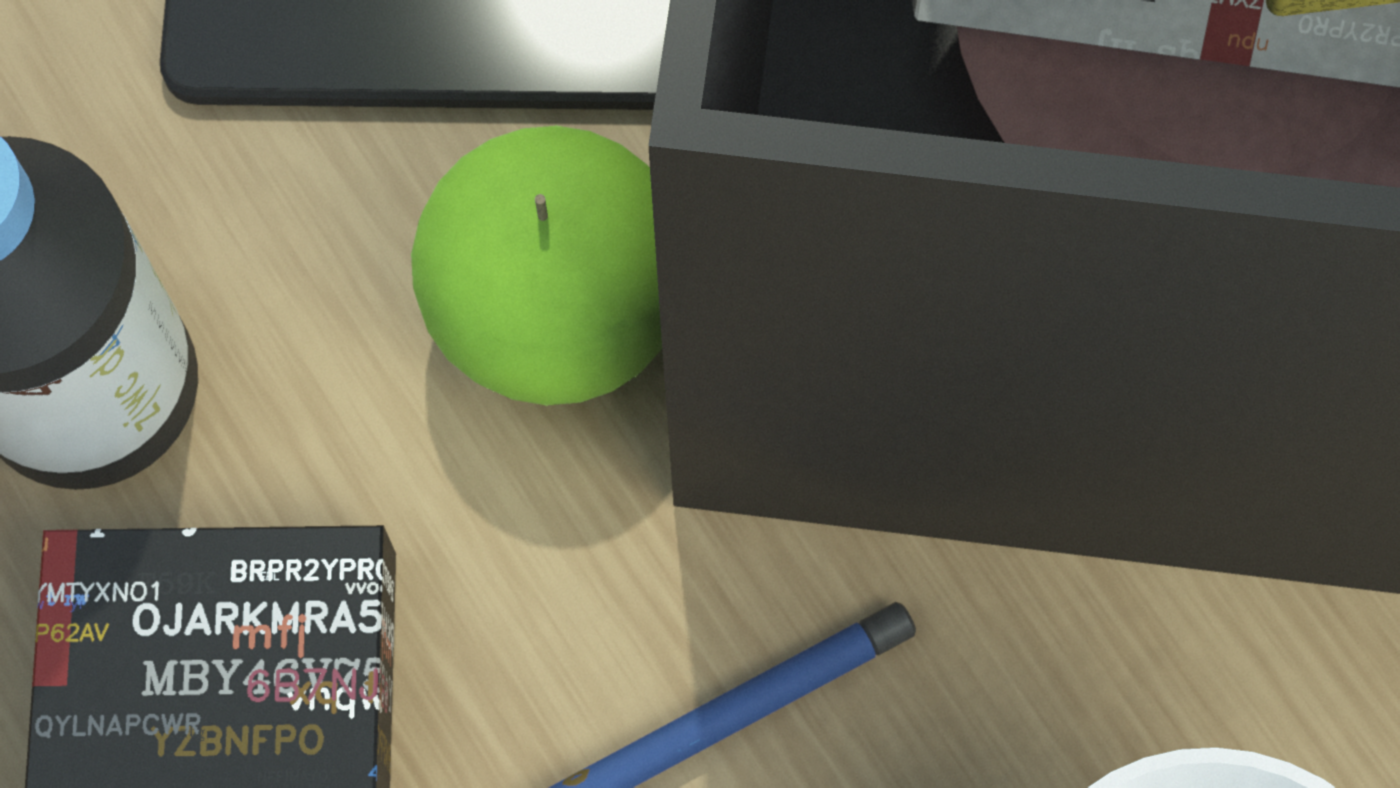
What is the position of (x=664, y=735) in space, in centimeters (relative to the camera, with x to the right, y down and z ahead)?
(-0.9, 8.3, 64.2)

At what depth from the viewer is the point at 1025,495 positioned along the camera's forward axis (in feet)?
2.044

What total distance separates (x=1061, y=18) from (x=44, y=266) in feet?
0.814

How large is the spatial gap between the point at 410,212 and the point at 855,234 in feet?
0.775

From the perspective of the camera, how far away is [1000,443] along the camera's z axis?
59.0cm

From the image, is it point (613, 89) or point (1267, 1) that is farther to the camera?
point (613, 89)

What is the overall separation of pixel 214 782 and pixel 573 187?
0.537 ft

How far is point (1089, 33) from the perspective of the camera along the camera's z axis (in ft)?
2.118

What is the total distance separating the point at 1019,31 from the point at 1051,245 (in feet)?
0.582

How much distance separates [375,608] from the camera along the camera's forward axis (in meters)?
0.635

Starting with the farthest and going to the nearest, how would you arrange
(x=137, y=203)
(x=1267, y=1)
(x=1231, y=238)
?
1. (x=137, y=203)
2. (x=1267, y=1)
3. (x=1231, y=238)

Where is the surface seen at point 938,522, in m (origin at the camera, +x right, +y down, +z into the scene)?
(0.059, 0.032, 0.653)

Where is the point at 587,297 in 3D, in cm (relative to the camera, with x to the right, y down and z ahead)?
(-2.7, -2.3, 62.7)

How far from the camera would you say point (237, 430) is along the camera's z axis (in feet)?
2.227

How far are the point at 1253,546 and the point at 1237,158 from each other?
0.112m

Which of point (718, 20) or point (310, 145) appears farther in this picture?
point (310, 145)

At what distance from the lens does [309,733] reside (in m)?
0.625

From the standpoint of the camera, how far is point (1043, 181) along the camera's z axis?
45.8 centimetres

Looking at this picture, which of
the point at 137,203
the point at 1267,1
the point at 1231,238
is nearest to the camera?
the point at 1231,238

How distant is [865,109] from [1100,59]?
0.063 metres

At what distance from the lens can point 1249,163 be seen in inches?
27.20

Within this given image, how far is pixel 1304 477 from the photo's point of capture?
0.585m
